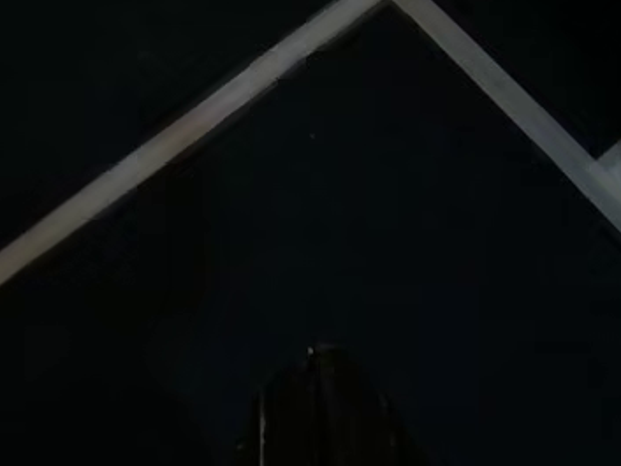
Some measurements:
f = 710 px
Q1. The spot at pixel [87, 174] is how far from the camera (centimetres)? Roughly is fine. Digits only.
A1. 62

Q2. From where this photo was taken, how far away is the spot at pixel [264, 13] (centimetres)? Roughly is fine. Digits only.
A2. 65

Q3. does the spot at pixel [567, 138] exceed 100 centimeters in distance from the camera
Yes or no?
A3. no

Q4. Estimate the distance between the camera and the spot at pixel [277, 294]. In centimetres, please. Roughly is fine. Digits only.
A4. 59

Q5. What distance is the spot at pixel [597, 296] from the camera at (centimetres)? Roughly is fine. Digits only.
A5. 58

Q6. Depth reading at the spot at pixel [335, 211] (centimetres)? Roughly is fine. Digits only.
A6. 61

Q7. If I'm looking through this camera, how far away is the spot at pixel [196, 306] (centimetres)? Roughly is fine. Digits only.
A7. 58

